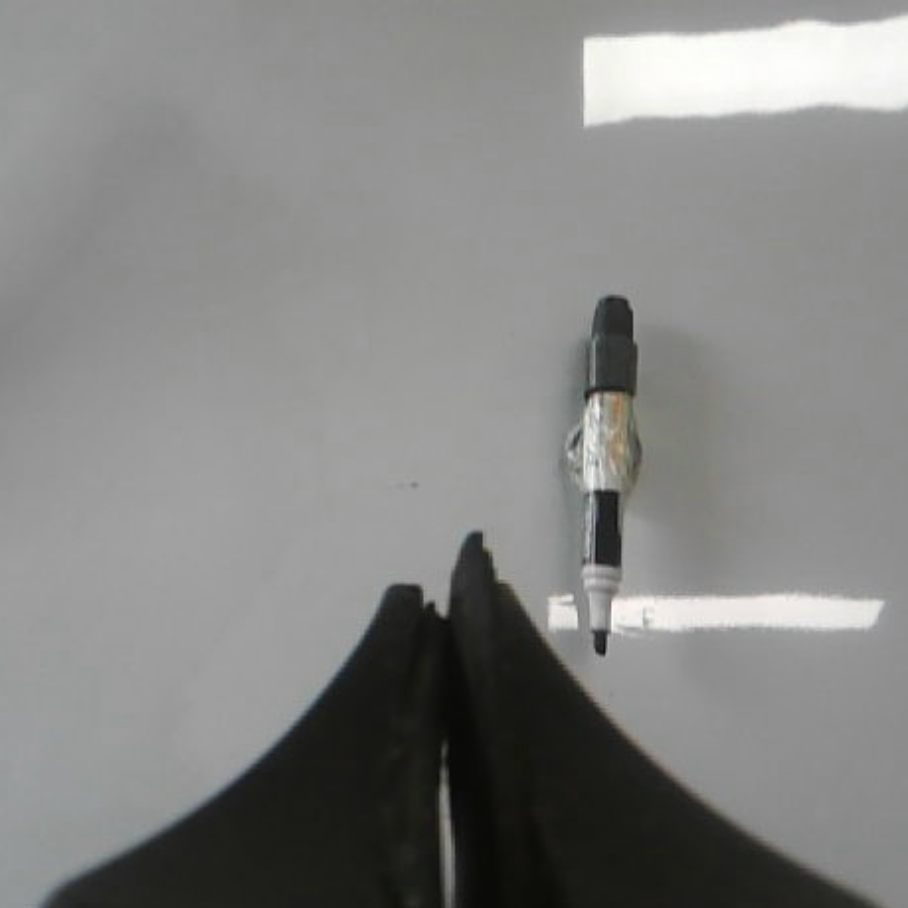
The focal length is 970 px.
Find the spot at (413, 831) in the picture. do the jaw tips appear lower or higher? higher
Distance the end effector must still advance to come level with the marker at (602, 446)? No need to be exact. 24 cm
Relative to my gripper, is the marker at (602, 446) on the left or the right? right
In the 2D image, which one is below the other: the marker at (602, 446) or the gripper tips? the gripper tips
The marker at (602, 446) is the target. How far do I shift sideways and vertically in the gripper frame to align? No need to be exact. 6 cm to the right, 6 cm down
